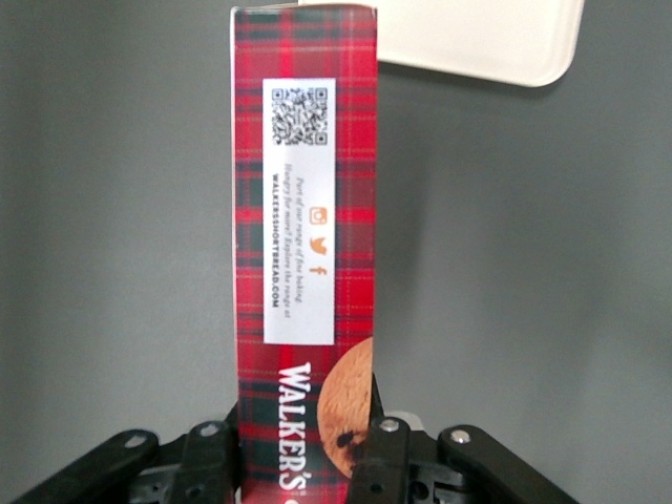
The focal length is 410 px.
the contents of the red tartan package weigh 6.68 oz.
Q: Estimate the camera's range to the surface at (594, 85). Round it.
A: Around 38 cm
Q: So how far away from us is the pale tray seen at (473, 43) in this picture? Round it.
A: Around 37 cm
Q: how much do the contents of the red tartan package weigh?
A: 6.68 oz
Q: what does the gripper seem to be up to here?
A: it's holding a red tartan box of walker's cookies over a grey surface.
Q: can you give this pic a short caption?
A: walker's cookie box in a black gripper
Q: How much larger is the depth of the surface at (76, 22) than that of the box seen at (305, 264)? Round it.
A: Around 25 cm
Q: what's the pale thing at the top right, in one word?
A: tray
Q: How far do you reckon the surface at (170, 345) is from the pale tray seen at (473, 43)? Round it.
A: Around 40 cm
